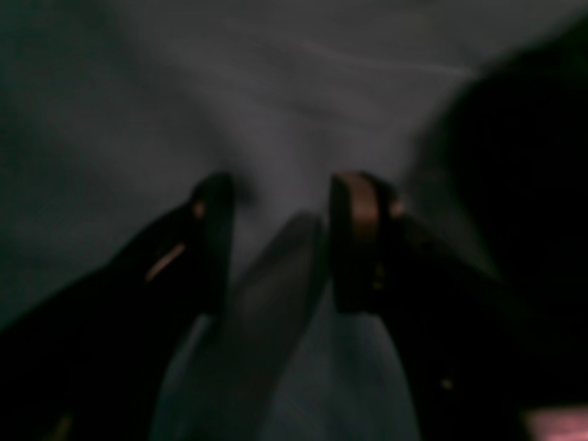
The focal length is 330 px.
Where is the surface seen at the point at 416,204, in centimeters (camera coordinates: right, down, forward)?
(4.9, -0.6, 13.3)

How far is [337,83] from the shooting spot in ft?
0.404

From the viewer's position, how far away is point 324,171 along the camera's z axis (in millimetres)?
125

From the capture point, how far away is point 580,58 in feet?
0.456

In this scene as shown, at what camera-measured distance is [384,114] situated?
0.419ft

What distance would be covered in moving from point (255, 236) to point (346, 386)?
7.4 cm

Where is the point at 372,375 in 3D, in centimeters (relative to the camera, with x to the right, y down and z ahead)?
(3.3, 6.5, 13.9)

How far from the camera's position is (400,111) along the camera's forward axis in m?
0.129

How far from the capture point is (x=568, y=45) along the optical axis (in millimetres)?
138

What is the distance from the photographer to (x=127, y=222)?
0.113 metres

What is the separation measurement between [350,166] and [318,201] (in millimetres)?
18

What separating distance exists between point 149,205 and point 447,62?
124 millimetres

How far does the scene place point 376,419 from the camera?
142 mm

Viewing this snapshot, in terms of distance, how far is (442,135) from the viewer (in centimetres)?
13.3

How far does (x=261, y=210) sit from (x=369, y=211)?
1.93 inches

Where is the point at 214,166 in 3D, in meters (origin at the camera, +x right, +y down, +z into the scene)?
(-0.028, -0.019, 0.117)

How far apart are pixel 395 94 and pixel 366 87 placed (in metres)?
0.012

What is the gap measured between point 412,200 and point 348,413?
0.303 ft
